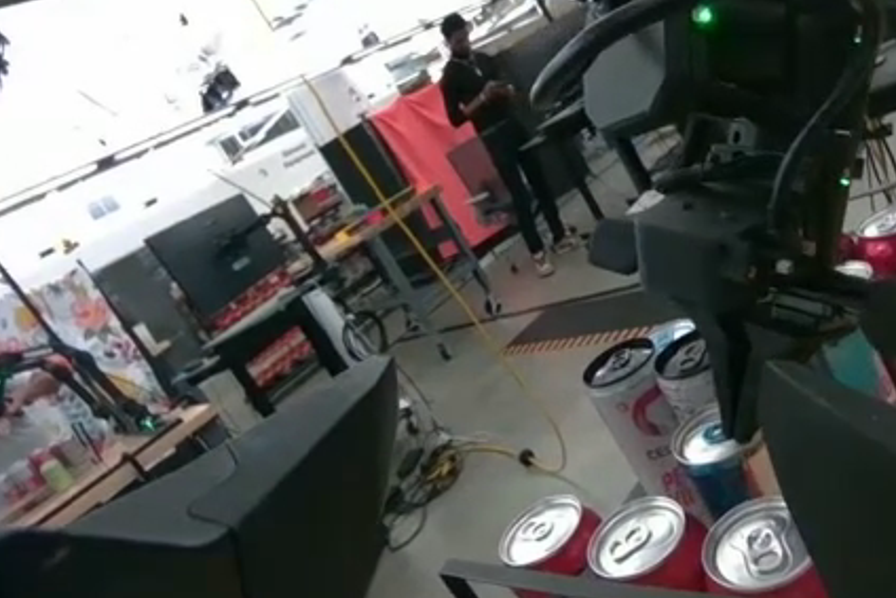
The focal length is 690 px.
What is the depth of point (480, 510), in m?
2.554
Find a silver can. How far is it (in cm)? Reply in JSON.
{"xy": [683, 360], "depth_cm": 41.5}
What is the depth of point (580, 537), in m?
0.374
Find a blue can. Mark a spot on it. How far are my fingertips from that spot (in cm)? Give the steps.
Where the fingertips would meet: pixel (581, 388), depth: about 11.0 cm
Blue can: pixel (711, 455), depth: about 35.2 cm
Forward = object depth - fingertip depth = 35.2 - 11.0 = 24.2 cm
Right of the fingertips: about 9.0 cm
Down from the fingertips: about 7.7 cm
Straight-line distance = sqrt(forward^2 + right^2 + down^2) = sqrt(24.2^2 + 9.0^2 + 7.7^2) = 26.9 cm
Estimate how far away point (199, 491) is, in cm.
6.3
